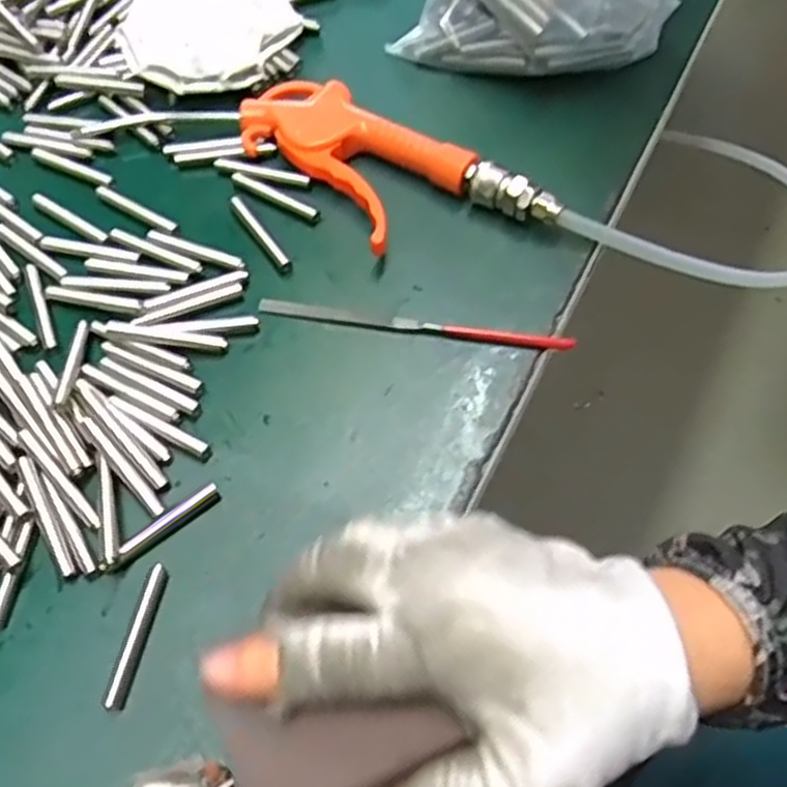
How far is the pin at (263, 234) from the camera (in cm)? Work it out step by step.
Opposite edges: (230, 197), (289, 271)
Actual size ≈ 5.1 cm
Size in pixels = √((289 − 230)² + (271 − 197)²) = 95 px
Focal length ≈ 790 px
Distance from the camera = focal length × actual size ÷ size in pixels = 790 × 5.1 ÷ 95 = 42.4 cm
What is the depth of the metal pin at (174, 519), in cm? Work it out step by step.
Opposite edges: (117, 559), (217, 488)
Actual size ≈ 5.5 cm
Size in pixels = √((217 − 117)² + (559 − 488)²) = 123 px
Distance from the camera = focal length × actual size ÷ size in pixels = 790 × 5.5 ÷ 123 = 35.3 cm
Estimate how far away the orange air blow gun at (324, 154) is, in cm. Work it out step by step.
Opposite edges: (84, 130), (561, 209)
Actual size ≈ 26.5 cm
Size in pixels = √((561 − 84)² + (209 − 130)²) = 483 px
Distance from the camera = focal length × actual size ÷ size in pixels = 790 × 26.5 ÷ 483 = 43.3 cm
